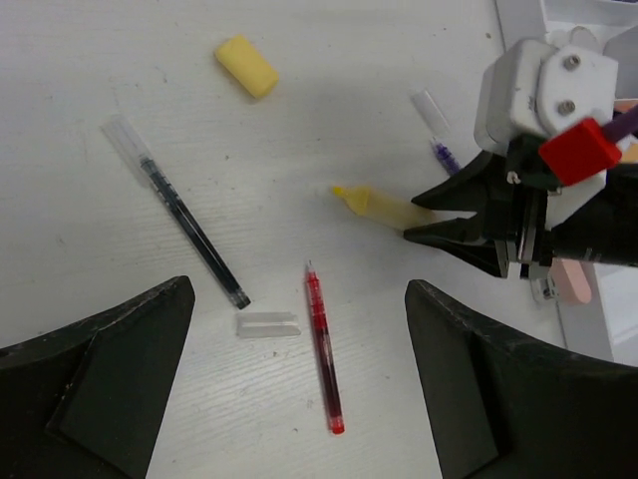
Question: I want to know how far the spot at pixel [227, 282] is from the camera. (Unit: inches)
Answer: 10.0 inches

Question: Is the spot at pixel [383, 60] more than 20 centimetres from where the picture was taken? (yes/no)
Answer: yes

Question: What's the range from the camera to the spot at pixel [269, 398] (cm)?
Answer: 26.5 centimetres

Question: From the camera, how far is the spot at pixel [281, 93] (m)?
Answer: 0.287 metres

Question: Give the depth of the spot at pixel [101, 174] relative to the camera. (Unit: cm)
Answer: 23.5 centimetres

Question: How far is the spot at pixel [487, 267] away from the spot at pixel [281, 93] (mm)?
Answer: 196 millimetres

